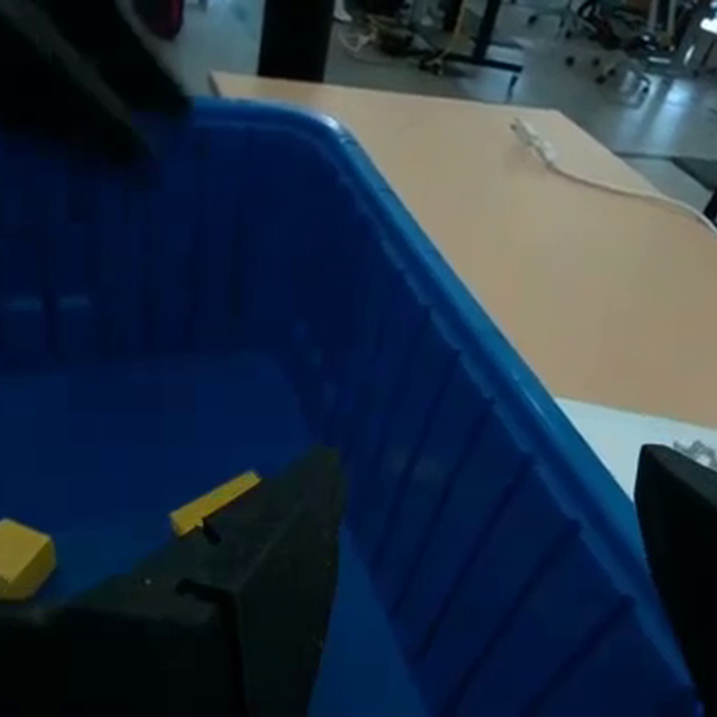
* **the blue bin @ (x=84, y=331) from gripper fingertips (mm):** 445
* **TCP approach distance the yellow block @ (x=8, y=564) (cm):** 18.2
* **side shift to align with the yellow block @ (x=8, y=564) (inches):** left: 9.1
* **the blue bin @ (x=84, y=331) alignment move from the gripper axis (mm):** left: 260, down: 90
